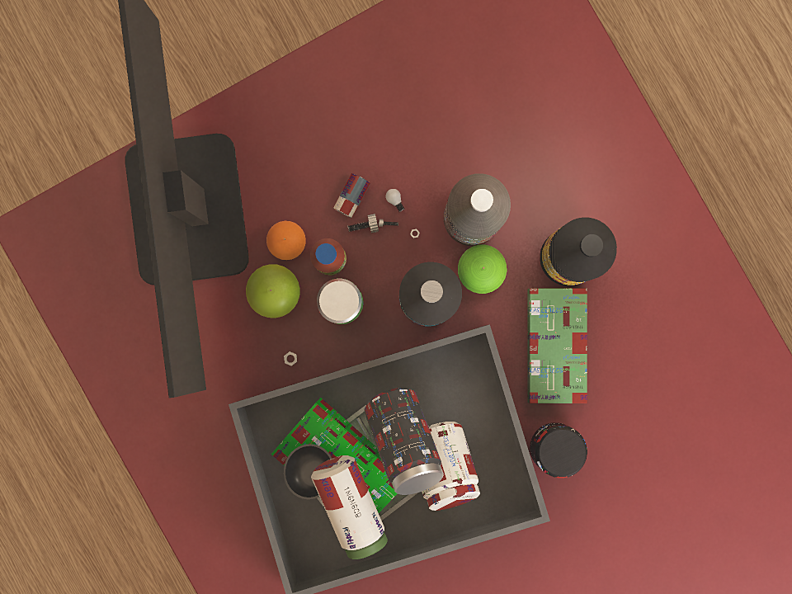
In this picture, how far from the camera is the bottle at <578, 252>? Roughly is fine. -> 225 centimetres.
Is the point at <547, 428> at less than 320 centimetres from the camera? Reply YES or NO. -> YES.
What is the depth value of the jar at <558, 450>? Roughly is fine. -> 241 centimetres.
depth check: the point at <115, 145> beyond the box at <557, 346>? Reply YES or NO. -> YES.
Which is farther out, the point at <292, 300> or the point at <120, 138>? -> The point at <120, 138>.
What is the Euclidean distance between the bottle at <578, 252> and the jar at <558, 450>? Roughly is fine. -> 33 centimetres.
Do you think the bowl at <304, 469> or the point at <115, 54> is closer to the camera? -> The bowl at <304, 469>.
